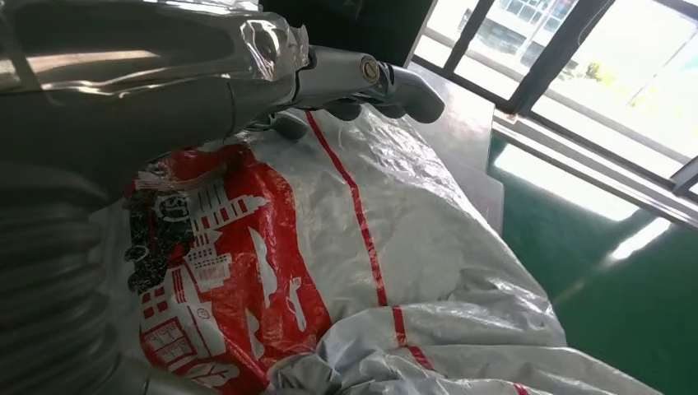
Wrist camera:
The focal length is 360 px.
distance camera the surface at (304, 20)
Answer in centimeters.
31.5 cm

